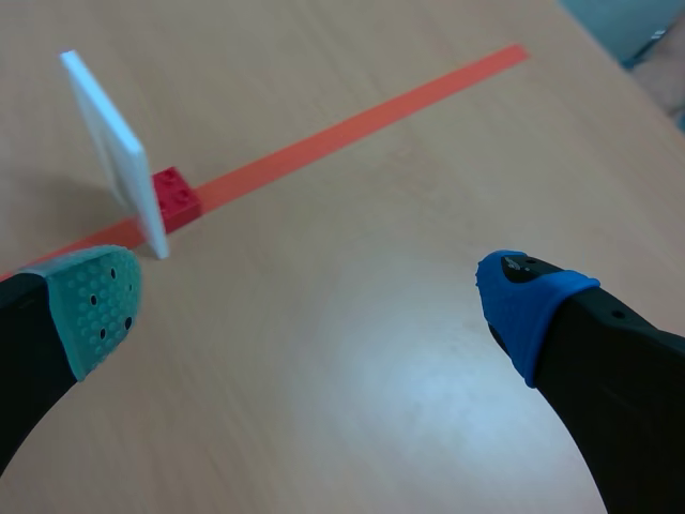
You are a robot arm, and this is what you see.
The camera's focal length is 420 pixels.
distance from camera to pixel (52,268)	0.086 m.
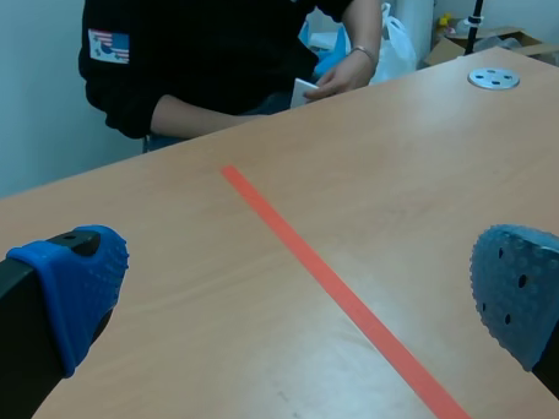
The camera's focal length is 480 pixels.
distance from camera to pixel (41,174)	0.997 m.
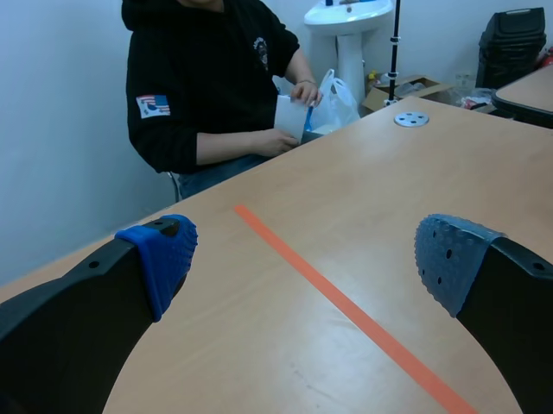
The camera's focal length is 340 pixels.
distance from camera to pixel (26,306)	0.062 m.
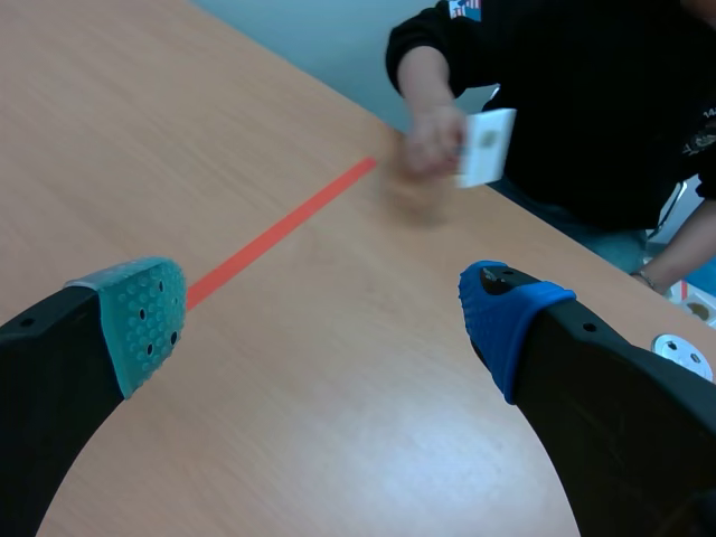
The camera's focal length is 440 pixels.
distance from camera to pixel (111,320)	0.100 m.
